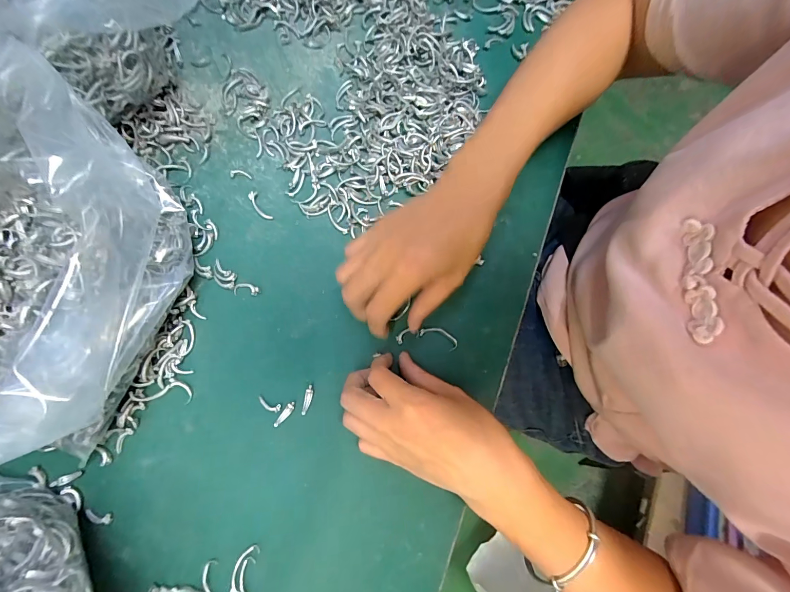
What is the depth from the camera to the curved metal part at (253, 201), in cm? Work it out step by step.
Edge pixels: (250, 191), (268, 220)
Actual span across the line of sight ≈ 3.1 cm
Span in pixels = √((268 − 250)² + (220 − 191)²) = 34 px
Focal length ≈ 350 px
Depth = focal length × actual span / span in pixels = 350 × 3.1 / 34 = 31.9 cm
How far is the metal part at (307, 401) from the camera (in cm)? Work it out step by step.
Edge pixels: (311, 384), (303, 415)
Actual span across the line of sight ≈ 2.6 cm
Span in pixels = √((311 − 303)² + (415 − 384)²) = 32 px
Depth = focal length × actual span / span in pixels = 350 × 2.6 / 32 = 28.4 cm
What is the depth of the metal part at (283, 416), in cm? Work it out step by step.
Edge pixels: (294, 402), (274, 427)
Actual span across the line of sight ≈ 2.6 cm
Span in pixels = √((294 − 274)² + (427 − 402)²) = 32 px
Depth = focal length × actual span / span in pixels = 350 × 2.6 / 32 = 28.4 cm
